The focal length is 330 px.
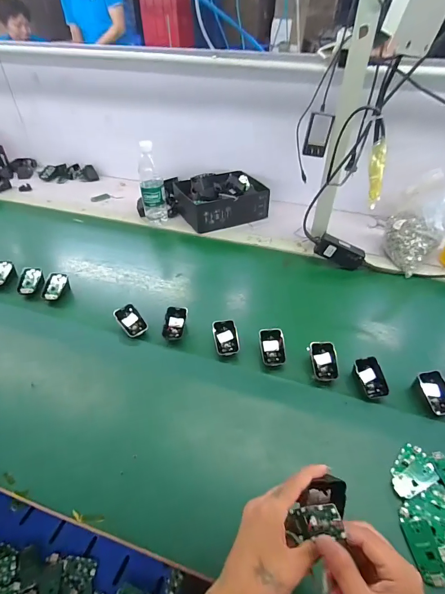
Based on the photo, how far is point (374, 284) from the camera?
0.850m

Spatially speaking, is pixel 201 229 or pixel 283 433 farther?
pixel 201 229

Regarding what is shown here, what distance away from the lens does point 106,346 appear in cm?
66.7

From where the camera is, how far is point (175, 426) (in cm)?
54.5

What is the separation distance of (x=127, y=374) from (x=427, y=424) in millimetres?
525

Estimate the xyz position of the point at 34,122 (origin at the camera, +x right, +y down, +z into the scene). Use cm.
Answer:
(-70.4, -65.3, 121.7)

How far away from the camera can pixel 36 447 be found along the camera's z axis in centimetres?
50.9

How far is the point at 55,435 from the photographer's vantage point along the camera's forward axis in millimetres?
527

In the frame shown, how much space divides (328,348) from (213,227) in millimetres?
499

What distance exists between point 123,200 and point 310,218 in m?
0.621

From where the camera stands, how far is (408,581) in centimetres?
28.2

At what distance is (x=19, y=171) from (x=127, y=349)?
40.38 inches

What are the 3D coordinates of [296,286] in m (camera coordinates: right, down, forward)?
(0.203, -0.029, 0.899)

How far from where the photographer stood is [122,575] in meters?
0.566

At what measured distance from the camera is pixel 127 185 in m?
1.182

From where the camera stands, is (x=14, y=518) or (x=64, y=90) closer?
(x=14, y=518)

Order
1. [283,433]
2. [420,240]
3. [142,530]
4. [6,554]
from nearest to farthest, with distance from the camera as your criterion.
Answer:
[142,530] < [283,433] < [6,554] < [420,240]

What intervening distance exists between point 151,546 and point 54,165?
1.336m

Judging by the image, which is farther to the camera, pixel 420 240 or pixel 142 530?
pixel 420 240

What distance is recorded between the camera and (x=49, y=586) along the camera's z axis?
558 millimetres

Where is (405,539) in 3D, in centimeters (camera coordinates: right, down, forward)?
(23.6, 31.2, 42.1)

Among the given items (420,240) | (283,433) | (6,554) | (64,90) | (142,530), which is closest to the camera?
(142,530)

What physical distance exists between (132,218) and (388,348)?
83.3 centimetres
